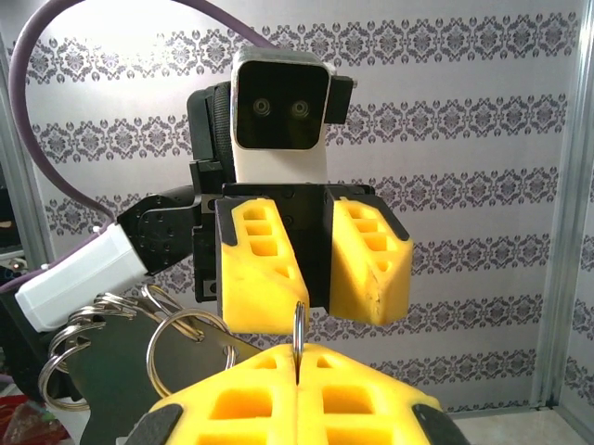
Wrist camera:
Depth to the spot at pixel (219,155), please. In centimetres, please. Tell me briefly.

The spot at pixel (219,155) sits 25.9 centimetres from the camera.

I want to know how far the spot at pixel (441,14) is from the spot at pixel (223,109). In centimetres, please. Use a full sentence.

The straight-line distance between the spot at pixel (441,14) and the spot at pixel (223,109) is 56.3 centimetres.

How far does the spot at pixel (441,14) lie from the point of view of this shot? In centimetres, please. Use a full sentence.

From the viewpoint of this photo, the spot at pixel (441,14) is 62.2 centimetres away.

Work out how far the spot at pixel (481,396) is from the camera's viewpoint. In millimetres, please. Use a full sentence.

The camera is separated from the spot at pixel (481,396) by 831 millimetres.

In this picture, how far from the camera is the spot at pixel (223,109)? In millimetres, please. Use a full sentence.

The spot at pixel (223,109) appears at a camera distance of 241 millimetres.

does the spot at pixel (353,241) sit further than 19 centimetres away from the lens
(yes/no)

No

